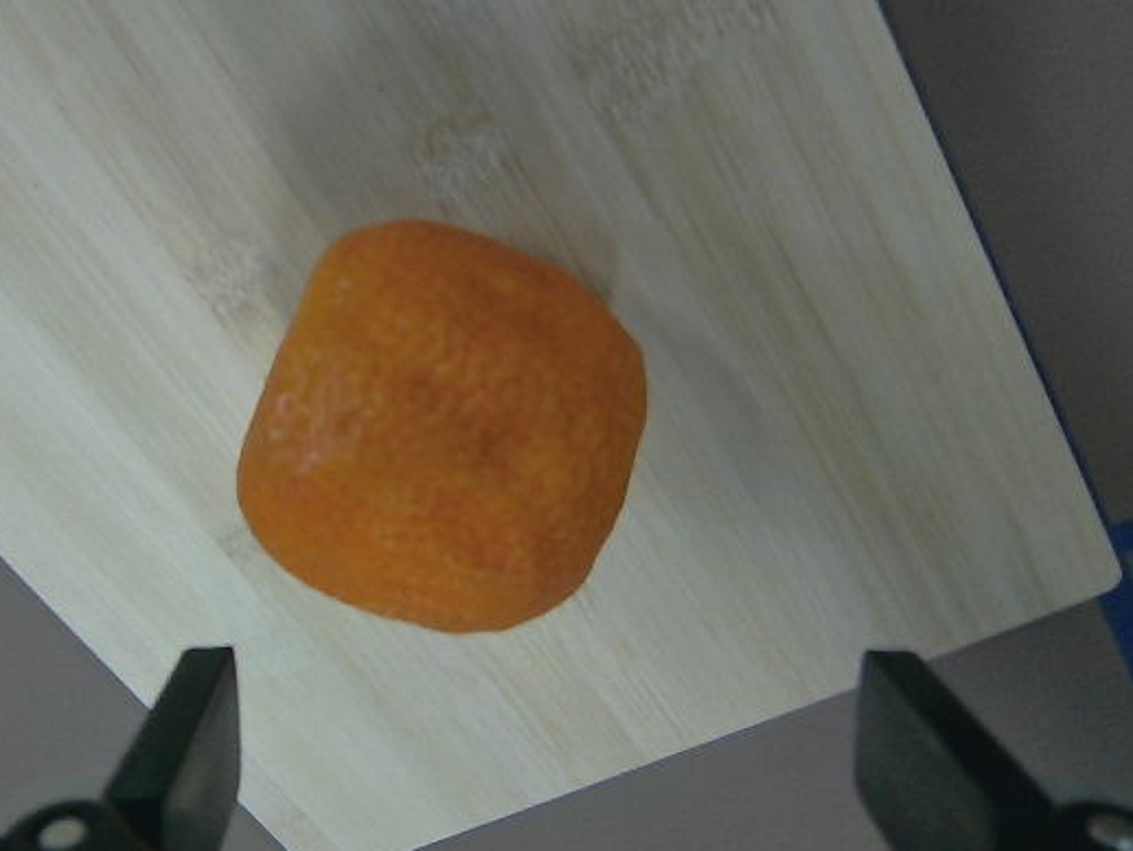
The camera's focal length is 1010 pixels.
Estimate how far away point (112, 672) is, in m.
0.283
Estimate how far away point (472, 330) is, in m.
0.170
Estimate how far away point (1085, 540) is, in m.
0.229
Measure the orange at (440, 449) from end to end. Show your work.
Physical span ≈ 7.0 cm
Edges: (375, 613), (519, 253)
Span in the image = √((519 − 375)² + (613 − 253)²) = 388 px
